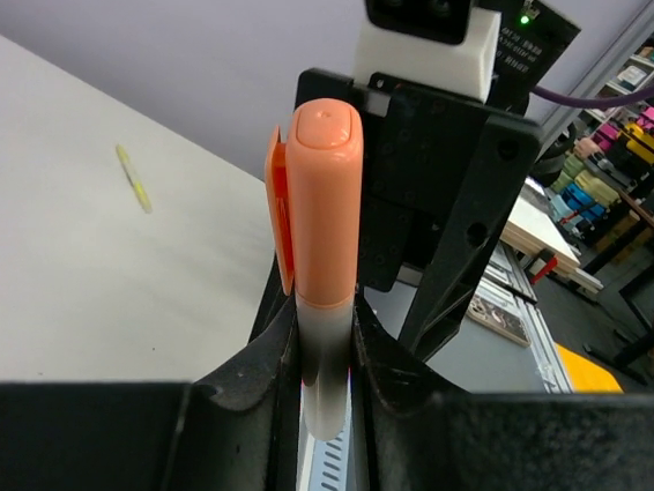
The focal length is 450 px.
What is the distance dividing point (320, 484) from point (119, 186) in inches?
17.31

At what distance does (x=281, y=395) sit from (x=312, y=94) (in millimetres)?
135

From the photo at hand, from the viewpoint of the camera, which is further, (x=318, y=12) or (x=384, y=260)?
(x=318, y=12)

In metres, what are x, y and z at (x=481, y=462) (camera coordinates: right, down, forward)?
(0.011, 0.015, 0.031)

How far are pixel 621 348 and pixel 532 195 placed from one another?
2.897 metres

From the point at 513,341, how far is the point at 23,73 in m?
0.929

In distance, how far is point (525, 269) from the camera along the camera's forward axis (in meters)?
1.161

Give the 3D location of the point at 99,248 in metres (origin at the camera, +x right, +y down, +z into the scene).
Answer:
(-0.252, 0.004, 0.501)

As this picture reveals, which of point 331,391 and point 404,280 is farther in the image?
point 404,280

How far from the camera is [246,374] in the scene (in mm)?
84

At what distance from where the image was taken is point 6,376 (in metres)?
0.357

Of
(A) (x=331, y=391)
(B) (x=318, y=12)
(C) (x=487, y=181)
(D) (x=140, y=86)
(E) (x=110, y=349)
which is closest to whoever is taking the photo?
(A) (x=331, y=391)

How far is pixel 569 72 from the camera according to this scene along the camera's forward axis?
0.715 meters

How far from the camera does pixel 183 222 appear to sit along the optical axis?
0.609 m

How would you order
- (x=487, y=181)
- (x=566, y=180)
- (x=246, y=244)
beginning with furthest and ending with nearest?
(x=566, y=180)
(x=246, y=244)
(x=487, y=181)

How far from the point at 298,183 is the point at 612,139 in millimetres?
5428

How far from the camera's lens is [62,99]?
0.674 meters

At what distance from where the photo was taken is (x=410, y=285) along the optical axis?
9.10 inches

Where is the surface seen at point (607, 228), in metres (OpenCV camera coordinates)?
(2.600, -0.161, 4.151)

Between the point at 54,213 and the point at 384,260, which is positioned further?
the point at 54,213

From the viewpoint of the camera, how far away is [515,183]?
16.4 cm

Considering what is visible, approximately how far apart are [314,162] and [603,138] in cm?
552.0

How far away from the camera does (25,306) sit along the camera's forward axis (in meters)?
0.408
